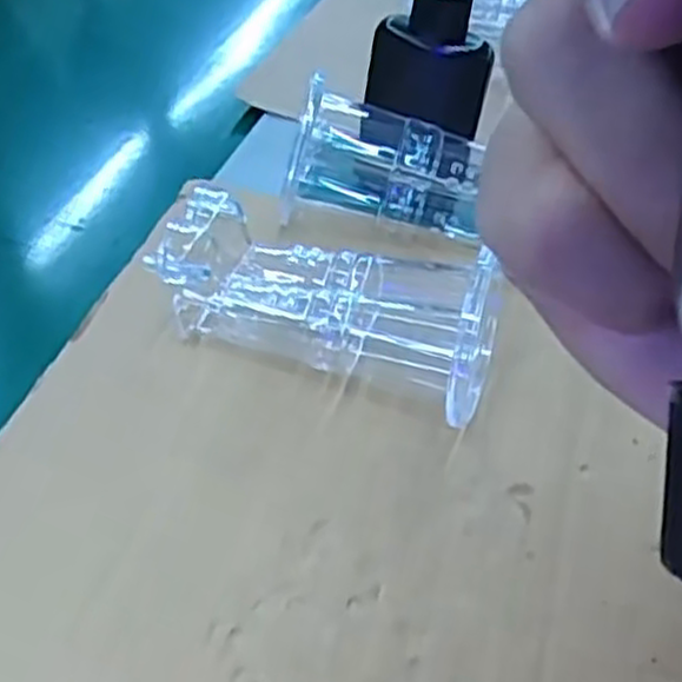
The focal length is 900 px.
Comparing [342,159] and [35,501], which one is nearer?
[35,501]

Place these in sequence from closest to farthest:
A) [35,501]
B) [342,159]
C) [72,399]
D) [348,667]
[348,667] → [35,501] → [72,399] → [342,159]

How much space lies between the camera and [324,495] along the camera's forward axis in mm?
334

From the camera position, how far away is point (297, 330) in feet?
1.177

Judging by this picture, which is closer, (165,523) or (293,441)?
(165,523)

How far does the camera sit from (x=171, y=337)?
0.374 m

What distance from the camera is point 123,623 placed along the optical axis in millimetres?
289

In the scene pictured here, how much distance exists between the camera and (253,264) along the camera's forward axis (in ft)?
1.228

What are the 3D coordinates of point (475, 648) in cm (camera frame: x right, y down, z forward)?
(4.3, 9.8, 29.3)

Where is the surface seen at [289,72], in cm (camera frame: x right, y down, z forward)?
(-4.5, -23.5, 77.9)

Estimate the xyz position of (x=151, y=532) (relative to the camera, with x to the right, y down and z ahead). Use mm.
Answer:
(-66, 66, 315)

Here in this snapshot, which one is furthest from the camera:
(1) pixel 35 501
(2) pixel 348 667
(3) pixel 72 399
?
(3) pixel 72 399

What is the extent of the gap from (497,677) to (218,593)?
0.093m

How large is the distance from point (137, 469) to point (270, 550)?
0.059m

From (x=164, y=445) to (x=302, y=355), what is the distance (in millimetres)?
64

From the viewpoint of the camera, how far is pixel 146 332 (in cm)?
37.8

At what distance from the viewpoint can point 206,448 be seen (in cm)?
34.5

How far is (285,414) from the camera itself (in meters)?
0.361

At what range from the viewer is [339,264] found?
36.2 centimetres

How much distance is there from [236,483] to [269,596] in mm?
48

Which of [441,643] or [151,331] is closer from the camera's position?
[441,643]

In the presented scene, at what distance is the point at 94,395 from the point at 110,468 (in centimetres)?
3.5
